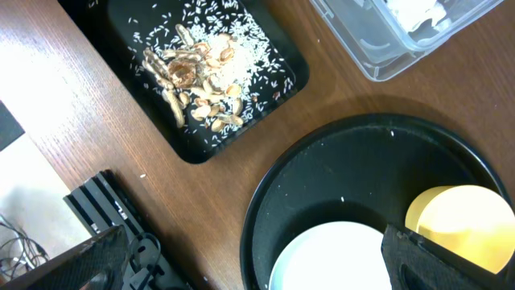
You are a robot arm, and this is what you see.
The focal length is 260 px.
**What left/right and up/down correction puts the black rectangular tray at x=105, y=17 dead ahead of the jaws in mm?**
201 left; 74 up

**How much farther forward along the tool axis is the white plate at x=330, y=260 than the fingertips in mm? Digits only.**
182

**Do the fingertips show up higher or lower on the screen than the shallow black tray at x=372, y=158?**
lower

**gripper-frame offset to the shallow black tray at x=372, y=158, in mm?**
156 right; 98 down; 240 forward

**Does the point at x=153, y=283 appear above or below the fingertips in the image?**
below

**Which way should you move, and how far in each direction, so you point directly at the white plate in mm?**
99 right; 227 down

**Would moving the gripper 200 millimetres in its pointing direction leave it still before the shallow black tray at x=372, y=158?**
yes

